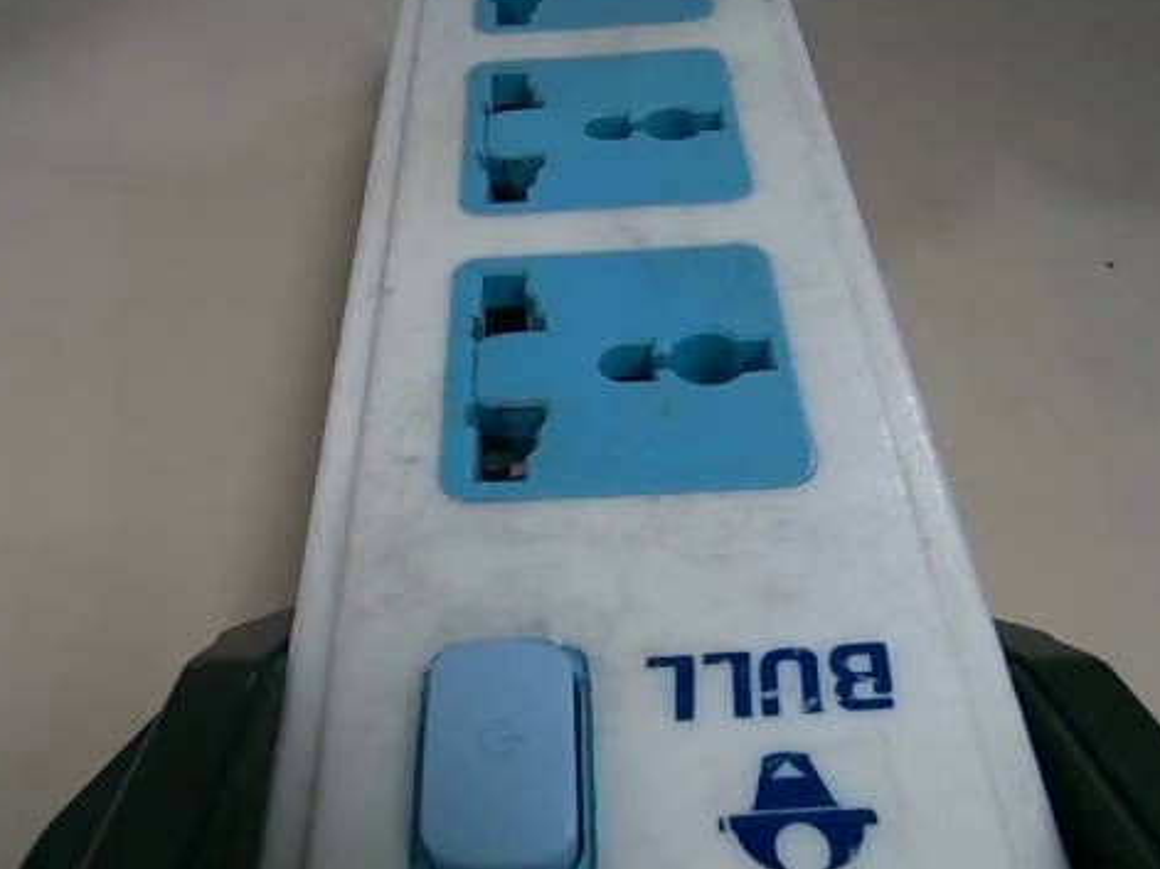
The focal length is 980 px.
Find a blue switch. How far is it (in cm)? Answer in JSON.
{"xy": [508, 769], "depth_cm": 6.6}
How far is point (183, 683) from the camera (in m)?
0.075
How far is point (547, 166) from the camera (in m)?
0.107
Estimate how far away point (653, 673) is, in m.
0.072
